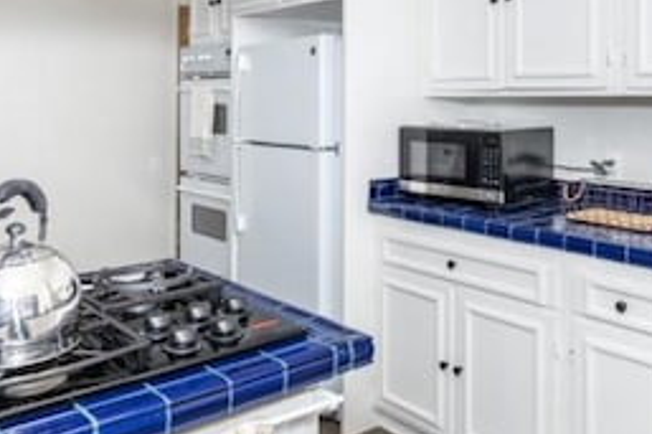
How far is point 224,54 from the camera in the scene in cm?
342

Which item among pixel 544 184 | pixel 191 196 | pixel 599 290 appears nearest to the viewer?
pixel 599 290

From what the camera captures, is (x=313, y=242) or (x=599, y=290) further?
(x=313, y=242)

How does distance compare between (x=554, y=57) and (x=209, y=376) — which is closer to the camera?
(x=209, y=376)

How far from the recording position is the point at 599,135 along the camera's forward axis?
2.74m

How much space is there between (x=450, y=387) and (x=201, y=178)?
1.66 meters

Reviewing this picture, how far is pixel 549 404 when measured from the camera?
2357mm

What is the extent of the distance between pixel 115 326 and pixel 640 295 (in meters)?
1.43

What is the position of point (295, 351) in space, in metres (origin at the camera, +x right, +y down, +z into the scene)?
(-0.05, 0.23, 1.36)

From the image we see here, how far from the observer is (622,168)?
2.68m

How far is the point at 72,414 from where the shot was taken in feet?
3.63

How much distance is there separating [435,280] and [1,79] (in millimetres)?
2677

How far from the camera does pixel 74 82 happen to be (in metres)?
4.15

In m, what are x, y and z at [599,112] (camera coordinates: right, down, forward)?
(1.07, -0.41, 2.72)

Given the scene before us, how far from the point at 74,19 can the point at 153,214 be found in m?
1.27

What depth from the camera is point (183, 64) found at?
3678mm

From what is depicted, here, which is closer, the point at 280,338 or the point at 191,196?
the point at 280,338

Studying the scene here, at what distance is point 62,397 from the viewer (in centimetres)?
113

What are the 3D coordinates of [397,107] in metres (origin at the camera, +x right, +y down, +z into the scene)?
(0.30, -0.47, 2.97)

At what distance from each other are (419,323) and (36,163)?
2.47 meters

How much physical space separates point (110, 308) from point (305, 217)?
1.52 meters

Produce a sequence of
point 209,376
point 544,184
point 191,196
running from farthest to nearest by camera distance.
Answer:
1. point 191,196
2. point 544,184
3. point 209,376

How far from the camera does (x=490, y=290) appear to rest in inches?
97.6
